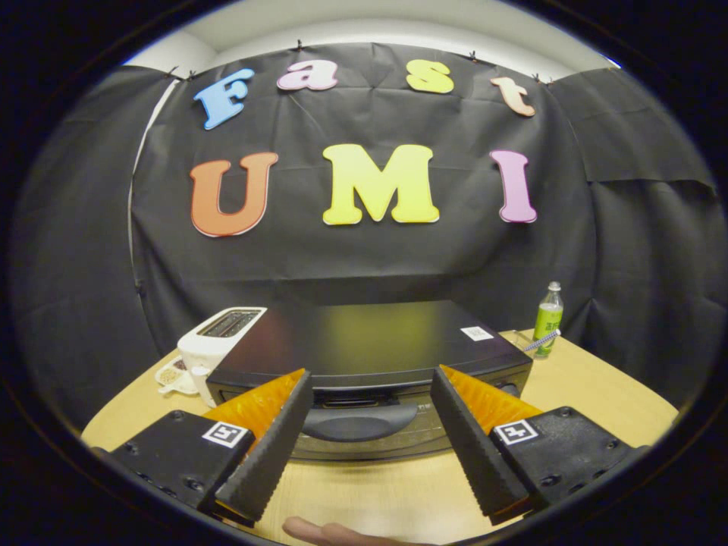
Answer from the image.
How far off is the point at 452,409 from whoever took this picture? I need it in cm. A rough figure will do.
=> 9cm
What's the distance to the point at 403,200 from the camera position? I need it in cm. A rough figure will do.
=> 68cm
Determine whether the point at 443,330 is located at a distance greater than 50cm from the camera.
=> no
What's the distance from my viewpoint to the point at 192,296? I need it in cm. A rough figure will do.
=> 63cm
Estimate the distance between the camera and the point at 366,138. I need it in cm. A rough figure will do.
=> 68cm
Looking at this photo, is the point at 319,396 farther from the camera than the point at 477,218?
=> no
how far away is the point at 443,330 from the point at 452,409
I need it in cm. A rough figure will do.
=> 20cm
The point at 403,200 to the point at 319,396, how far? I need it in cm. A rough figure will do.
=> 64cm
